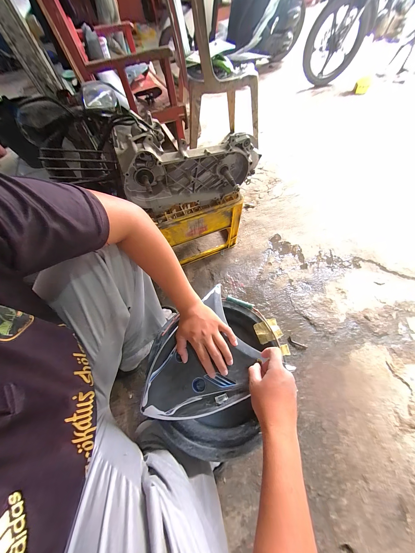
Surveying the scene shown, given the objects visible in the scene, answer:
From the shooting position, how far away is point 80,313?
1.182 ft

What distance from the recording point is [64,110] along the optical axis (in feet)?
1.93

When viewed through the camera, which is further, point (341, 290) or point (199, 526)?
point (341, 290)

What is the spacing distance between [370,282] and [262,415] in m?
0.83

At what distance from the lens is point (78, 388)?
0.928ft

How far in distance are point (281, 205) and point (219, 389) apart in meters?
1.01

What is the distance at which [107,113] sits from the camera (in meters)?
0.64

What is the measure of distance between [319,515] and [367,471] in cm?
17.7

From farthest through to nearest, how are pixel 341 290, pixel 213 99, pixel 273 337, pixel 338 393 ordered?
pixel 213 99, pixel 341 290, pixel 338 393, pixel 273 337

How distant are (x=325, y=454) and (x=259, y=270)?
648 millimetres

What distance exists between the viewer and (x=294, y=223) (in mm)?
979

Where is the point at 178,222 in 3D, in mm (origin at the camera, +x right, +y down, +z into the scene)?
(-103, -194, 656)

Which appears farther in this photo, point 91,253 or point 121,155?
point 121,155

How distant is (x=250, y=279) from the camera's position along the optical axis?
835 mm

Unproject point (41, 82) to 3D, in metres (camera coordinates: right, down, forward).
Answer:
(-0.589, -0.687, 0.651)

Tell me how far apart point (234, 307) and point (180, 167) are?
45.8 cm

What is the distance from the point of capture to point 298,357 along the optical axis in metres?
0.67

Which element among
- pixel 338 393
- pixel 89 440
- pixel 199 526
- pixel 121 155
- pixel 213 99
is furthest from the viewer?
pixel 213 99

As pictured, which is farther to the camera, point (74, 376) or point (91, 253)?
point (91, 253)

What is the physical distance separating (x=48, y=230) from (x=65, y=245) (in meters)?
0.03

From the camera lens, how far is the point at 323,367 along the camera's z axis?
0.65 meters

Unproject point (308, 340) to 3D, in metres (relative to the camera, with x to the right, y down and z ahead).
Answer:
(0.382, 0.244, 0.698)

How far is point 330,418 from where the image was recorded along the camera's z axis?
1.893 ft
